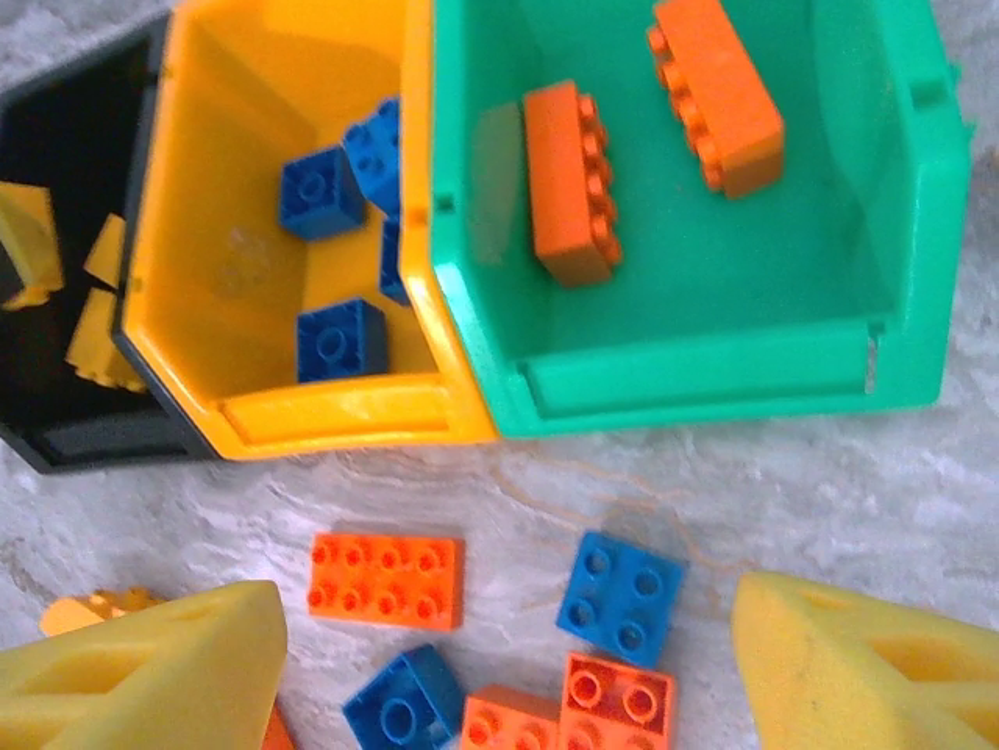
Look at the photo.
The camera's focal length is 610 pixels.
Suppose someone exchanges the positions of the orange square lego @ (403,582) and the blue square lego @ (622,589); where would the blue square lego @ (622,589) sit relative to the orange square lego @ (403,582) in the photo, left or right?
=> left
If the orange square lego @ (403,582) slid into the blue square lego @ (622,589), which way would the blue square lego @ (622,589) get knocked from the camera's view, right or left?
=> right
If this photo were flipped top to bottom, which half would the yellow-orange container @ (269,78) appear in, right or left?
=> left
